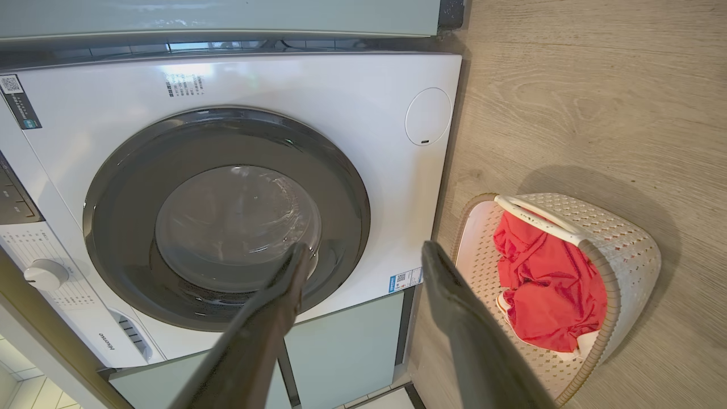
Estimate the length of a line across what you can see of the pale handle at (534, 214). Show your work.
Real size ≈ 10.5 cm
Edges: (496, 196), (584, 239)
Size in pixels = √((584 − 496)² + (239 − 196)²) = 98 px
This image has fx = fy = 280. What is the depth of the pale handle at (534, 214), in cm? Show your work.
Distance = focal length × real size / size in pixels = 280 × 10.5 / 98 = 30.0 cm
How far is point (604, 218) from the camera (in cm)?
33.6
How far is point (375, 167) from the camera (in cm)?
58.1
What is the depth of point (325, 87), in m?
0.476
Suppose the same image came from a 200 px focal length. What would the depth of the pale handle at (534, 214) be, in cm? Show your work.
Distance = focal length × real size / size in pixels = 200 × 10.5 / 98 = 21.4 cm
